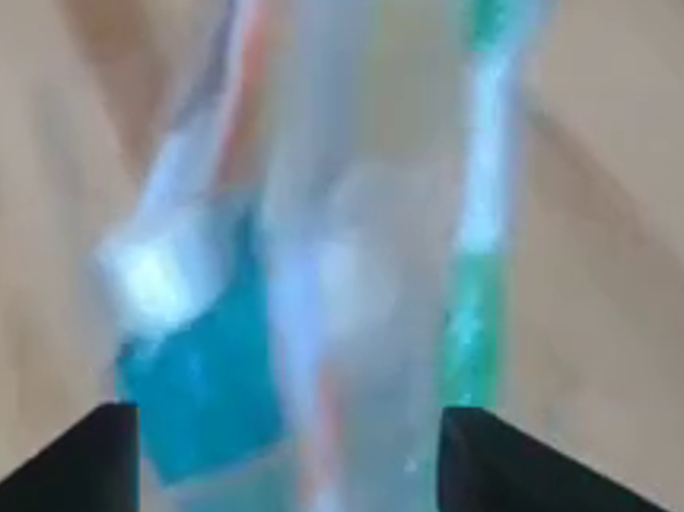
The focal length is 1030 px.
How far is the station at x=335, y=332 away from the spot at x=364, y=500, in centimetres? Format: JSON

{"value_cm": 3.5}

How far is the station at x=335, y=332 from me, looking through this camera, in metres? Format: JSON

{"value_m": 0.191}

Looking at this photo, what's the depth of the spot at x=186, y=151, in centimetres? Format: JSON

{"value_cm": 26.4}

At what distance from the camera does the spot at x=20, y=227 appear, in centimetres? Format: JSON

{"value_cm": 33.6}

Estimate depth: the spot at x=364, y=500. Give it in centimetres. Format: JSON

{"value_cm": 20.0}

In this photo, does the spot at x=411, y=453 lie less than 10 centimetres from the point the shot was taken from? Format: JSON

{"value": false}

